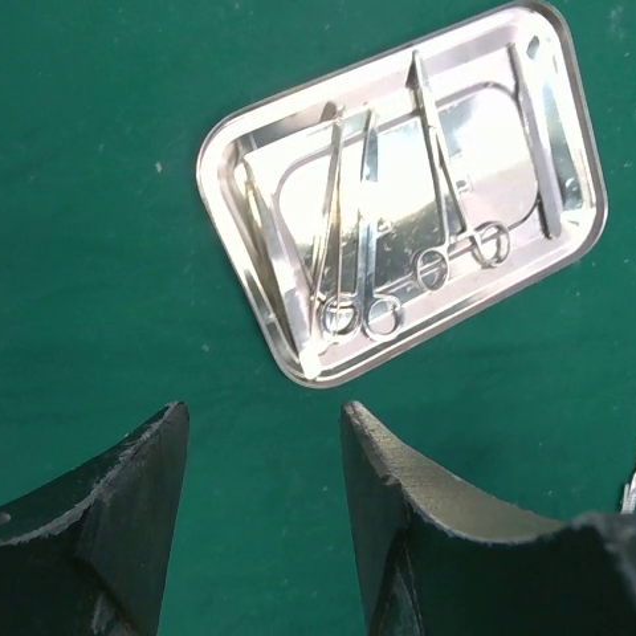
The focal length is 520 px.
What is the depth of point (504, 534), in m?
0.058
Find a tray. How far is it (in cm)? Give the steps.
Position in the image: (259, 298)
Endpoints: (361, 61), (475, 313)
Apparent size = sqrt((475 - 361)^2 + (313 - 61)^2) = 277 px
Actual size: about 16.9 cm
Distance from the camera = focal length * actual size / apparent size = 520 * 16.9 / 277 = 31.7 cm
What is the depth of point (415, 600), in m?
0.068
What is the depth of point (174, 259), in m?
0.282
